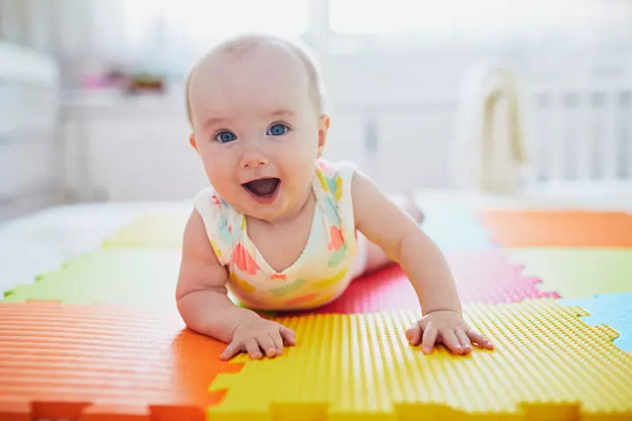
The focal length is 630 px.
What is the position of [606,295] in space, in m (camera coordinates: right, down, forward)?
(0.43, 0.12, 0.92)

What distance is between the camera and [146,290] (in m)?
1.03

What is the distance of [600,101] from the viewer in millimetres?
2494

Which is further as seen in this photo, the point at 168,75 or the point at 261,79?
the point at 168,75

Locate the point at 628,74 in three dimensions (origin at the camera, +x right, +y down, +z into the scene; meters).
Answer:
(1.24, -0.54, 2.48)

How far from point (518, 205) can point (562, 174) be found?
721mm

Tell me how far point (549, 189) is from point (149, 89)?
1.61 m

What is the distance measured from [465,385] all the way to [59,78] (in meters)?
2.52

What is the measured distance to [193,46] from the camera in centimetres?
255

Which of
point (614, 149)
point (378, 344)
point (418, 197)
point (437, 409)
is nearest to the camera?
point (437, 409)

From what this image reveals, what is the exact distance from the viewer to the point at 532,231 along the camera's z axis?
147 centimetres

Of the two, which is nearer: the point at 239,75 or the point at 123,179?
the point at 239,75

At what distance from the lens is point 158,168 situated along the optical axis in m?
2.54

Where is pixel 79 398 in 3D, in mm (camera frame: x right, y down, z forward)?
(-219, 174, 579)

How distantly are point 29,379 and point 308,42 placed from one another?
2.23 metres

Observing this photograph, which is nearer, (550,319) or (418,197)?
(550,319)

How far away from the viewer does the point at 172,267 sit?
1.21 m

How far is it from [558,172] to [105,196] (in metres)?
1.84

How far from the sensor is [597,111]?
2492mm

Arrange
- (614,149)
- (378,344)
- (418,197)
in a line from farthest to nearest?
1. (614,149)
2. (418,197)
3. (378,344)

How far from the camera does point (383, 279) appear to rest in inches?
42.9

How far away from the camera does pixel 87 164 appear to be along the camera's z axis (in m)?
2.55

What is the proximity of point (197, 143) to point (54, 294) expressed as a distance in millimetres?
412
